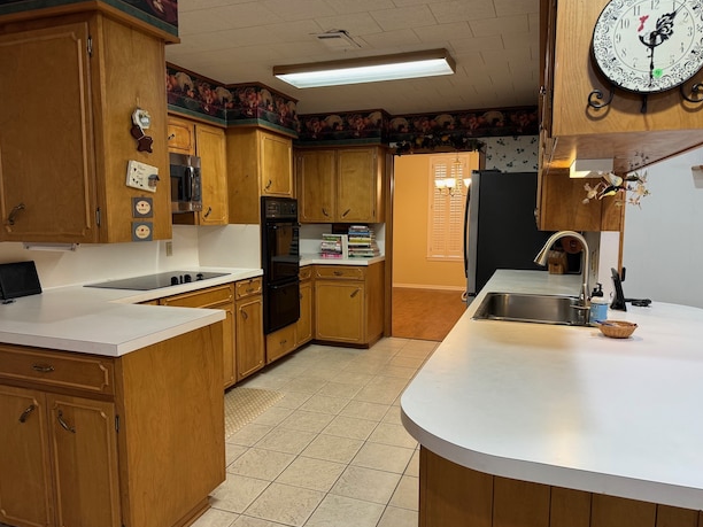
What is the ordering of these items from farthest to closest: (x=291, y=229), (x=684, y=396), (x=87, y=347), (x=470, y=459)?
(x=291, y=229), (x=87, y=347), (x=684, y=396), (x=470, y=459)

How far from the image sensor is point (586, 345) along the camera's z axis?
5.53 ft

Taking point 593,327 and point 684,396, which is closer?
point 684,396

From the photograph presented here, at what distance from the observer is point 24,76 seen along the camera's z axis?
2059mm

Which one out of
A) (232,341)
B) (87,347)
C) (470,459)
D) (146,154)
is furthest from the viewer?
(232,341)

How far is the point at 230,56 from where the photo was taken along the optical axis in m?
3.27

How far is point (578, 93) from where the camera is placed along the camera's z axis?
3.34 ft

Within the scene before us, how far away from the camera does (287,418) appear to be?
3.26 m

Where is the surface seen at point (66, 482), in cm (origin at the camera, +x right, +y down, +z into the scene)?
(-110, 85, 186)

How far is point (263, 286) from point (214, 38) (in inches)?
77.3

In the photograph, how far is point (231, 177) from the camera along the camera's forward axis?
162 inches

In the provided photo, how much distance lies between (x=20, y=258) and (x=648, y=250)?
370 cm

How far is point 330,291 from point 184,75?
7.83ft

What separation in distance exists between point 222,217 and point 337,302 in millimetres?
1502

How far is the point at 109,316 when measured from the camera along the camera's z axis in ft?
6.97

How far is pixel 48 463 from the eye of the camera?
188 cm

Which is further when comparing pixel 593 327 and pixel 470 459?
pixel 593 327

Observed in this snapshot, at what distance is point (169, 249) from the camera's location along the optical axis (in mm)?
3895

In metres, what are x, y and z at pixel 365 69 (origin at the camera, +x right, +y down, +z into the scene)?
(0.10, -1.34, 3.35)

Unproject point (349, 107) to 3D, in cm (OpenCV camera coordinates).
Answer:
(-2, -154, 478)

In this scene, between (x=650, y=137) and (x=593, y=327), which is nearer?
(x=650, y=137)

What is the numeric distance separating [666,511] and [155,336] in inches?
65.4

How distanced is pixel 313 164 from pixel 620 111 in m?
4.30
